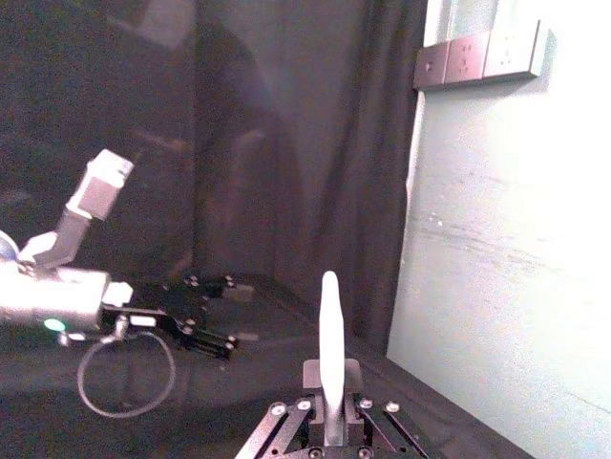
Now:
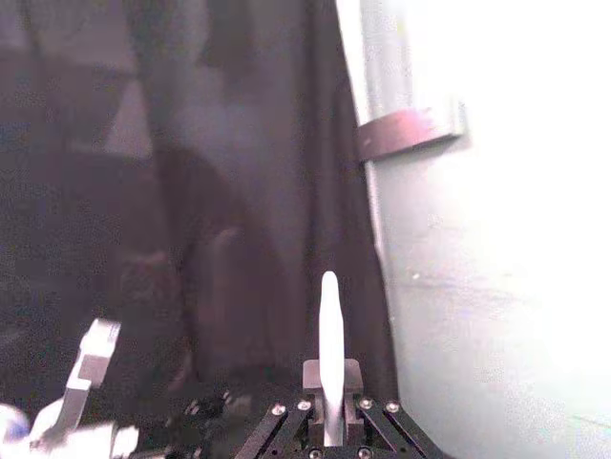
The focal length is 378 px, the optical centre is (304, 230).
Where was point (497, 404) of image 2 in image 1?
[490, 364]
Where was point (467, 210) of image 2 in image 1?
[518, 162]
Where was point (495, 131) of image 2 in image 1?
[580, 76]
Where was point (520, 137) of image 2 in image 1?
[610, 86]
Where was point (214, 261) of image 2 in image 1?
[235, 159]
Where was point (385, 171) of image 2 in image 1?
[438, 104]
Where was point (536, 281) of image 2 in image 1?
[573, 250]
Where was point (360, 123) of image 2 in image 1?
[425, 44]
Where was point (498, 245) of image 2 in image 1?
[543, 205]
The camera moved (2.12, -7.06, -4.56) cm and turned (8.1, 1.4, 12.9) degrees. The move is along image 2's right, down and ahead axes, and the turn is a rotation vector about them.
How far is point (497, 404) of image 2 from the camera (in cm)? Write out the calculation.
In image 1: (490, 364)
Lens distortion: small
Corrected for the turn = (490, 364) rotated by (-8.1, -1.4, -12.9) degrees = (521, 378)
Parallax in y = 378 - 404 = -26 px
Pixels from centre = 378 - 230 = 148 px
Depth = (focal length * move down - pixels from centre * move ahead) / parallax = (378 * (-7.06) - 148 * (-4.56)) / (-26) = (-2668.68 - (-674.88)) / (-26) = -1993.8 / (-26) = 76.7 cm
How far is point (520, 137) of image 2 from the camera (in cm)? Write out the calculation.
In image 1: (610, 86)
Lens distortion: small
Corrected for the turn = (610, 86) rotated by (-8.1, -1.4, -12.9) degrees = (549, 88)
Parallax in y = 88 - 137 = -49 px
Pixels from centre = 88 - 230 = -142 px
Depth = (focal length * move down - pixels from centre * move ahead) / parallax = (378 * (-7.06) - (-142) * (-4.56)) / (-49) = (-2668.68 - 647.52) / (-49) = -3316.2 / (-49) = 67.7 cm
